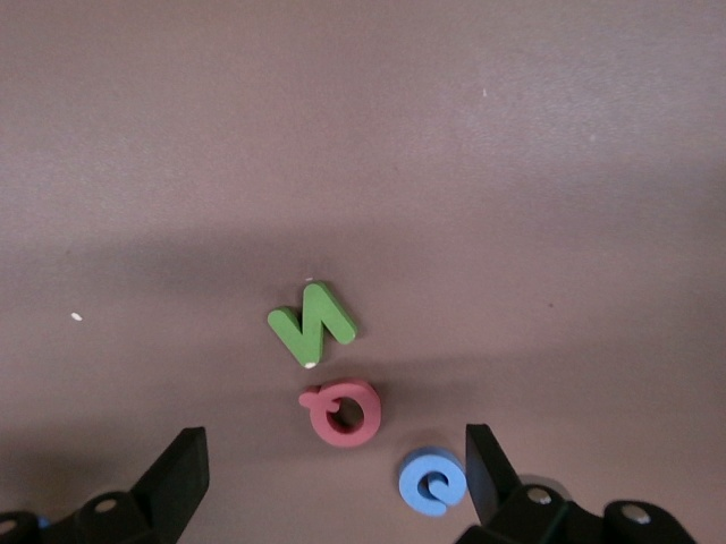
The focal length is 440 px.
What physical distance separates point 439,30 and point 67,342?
0.224 metres

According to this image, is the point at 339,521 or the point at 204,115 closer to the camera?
the point at 204,115

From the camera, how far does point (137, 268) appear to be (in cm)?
20.4

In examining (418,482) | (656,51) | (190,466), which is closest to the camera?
(190,466)

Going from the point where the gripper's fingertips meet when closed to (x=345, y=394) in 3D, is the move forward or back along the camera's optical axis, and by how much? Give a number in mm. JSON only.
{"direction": "forward", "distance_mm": 41}

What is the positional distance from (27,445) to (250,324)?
13.8 centimetres

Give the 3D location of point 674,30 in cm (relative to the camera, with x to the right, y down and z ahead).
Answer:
(12.5, -9.9, 17.6)

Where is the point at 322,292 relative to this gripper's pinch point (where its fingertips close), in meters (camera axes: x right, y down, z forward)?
(-0.008, -0.051, 0.030)

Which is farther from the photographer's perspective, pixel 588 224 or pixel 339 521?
pixel 339 521

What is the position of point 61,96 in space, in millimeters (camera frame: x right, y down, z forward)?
(-134, -78, 192)

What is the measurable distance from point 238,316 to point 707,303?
213 millimetres

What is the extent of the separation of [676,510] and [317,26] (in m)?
0.280

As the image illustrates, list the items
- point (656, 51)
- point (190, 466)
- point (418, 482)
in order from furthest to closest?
point (418, 482), point (656, 51), point (190, 466)

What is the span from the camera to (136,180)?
7.75 inches

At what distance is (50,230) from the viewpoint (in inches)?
7.99

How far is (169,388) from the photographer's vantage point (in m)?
0.215

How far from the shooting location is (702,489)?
210 mm

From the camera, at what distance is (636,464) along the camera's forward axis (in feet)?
0.688

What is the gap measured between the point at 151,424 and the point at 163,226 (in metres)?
0.101

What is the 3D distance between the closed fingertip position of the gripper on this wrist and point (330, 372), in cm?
4.7

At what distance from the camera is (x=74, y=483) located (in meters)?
0.227

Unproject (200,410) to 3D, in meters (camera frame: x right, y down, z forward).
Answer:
(-0.082, 0.068, 0.216)

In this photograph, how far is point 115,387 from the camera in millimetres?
216

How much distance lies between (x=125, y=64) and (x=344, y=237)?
0.121 meters

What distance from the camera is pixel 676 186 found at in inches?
7.33

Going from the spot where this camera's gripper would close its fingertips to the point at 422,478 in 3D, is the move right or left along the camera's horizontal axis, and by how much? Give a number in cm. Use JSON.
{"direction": "right", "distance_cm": 3.9}

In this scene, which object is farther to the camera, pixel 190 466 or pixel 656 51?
pixel 656 51
